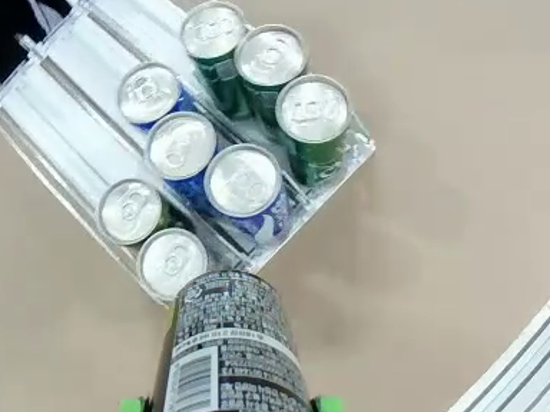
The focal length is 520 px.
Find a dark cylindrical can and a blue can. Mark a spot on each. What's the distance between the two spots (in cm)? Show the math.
Dark cylindrical can: at (214, 29), depth ≈ 36.6 cm
Blue can: at (151, 93), depth ≈ 37.0 cm
Difference in the image plane ≈ 7.0 cm
Depth difference = 37.0 - 36.6 = 0.4 cm
Total distance = sqrt(difference in the image plane^2 + depth difference^2) = sqrt(7.0^2 + 0.4^2) = 7.0 cm
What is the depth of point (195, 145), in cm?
35.7
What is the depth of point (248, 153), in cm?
34.9
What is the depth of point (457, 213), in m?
0.456
